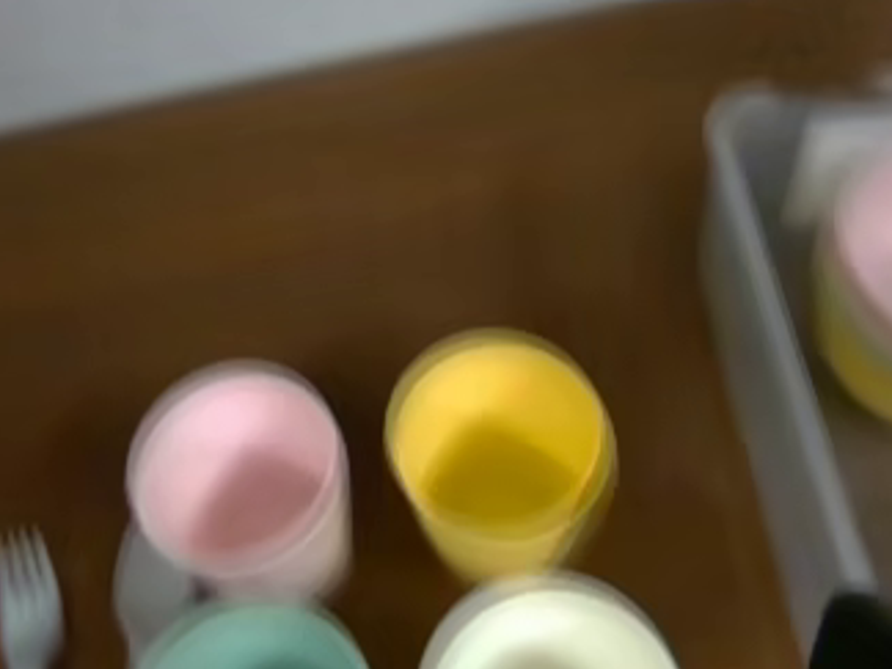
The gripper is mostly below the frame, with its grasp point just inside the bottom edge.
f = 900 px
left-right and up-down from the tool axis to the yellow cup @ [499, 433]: right by 4 centimeters and down by 13 centimeters
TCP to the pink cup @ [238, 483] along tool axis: 23 centimeters
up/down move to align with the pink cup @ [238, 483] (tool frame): down by 15 centimeters
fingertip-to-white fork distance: 34 centimeters
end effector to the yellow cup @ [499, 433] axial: 24 centimeters
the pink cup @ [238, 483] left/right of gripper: left
